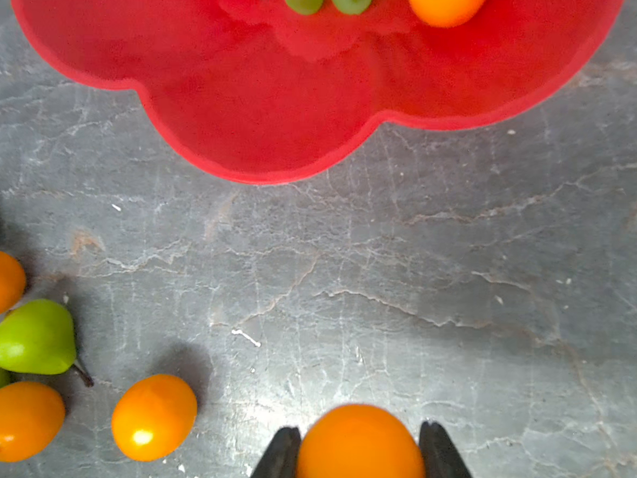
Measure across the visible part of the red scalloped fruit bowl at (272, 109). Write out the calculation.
Real span ≈ 18.7 cm
Edge pixels: (35, 49), (596, 49)
Apparent span = 596 - 35 = 561 px
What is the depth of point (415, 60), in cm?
14.9
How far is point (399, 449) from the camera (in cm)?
7.9
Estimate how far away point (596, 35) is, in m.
0.102
